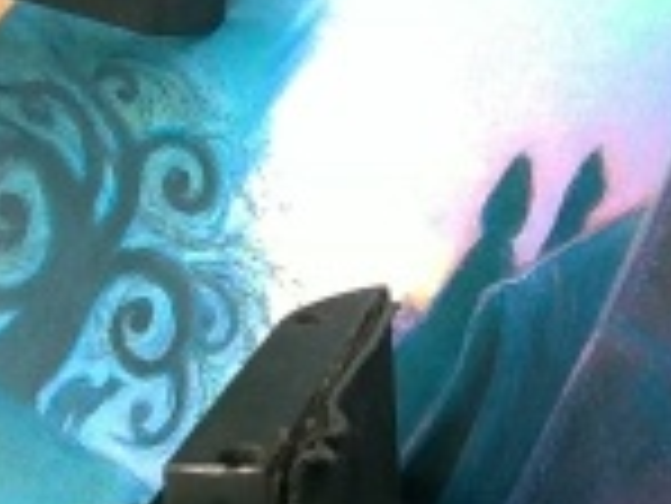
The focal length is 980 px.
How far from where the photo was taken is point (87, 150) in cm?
17.9

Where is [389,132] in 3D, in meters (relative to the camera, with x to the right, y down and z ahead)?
(0.008, -0.017, 0.146)

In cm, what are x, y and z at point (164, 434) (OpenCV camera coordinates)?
(-2.3, 2.5, 14.4)

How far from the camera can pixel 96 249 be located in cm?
17.1

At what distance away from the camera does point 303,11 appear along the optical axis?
157 mm

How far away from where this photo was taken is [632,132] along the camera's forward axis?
10.5cm

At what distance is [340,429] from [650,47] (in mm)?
60

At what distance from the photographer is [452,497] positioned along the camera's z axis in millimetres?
94

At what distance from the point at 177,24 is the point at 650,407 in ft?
0.363

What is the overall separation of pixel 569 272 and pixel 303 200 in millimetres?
59

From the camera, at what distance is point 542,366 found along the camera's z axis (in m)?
0.095

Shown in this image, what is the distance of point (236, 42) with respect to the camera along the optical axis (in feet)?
0.530

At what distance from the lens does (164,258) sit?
0.163m

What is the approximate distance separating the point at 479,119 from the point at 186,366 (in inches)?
2.28

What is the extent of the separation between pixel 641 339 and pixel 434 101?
0.064m

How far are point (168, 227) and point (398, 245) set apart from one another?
0.043 meters

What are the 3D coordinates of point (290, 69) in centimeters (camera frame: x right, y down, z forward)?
(-0.6, -2.8, 15.9)

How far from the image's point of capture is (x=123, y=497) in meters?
0.141
